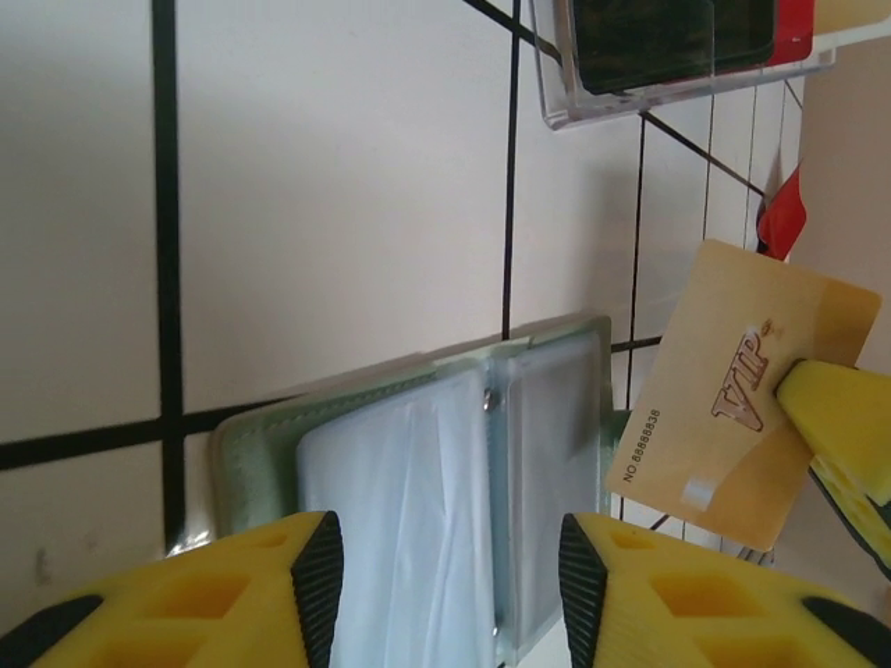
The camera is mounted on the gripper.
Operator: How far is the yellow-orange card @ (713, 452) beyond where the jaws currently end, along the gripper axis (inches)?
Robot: 2.6 inches
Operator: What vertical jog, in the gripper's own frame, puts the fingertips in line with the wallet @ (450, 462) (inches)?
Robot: down by 1.0 inches
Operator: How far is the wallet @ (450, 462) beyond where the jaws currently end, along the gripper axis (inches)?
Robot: 2.0 inches
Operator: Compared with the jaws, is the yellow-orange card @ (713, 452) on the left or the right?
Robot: right
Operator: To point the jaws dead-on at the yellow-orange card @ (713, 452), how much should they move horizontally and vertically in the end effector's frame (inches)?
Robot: right by 3.2 inches, then down by 1.4 inches
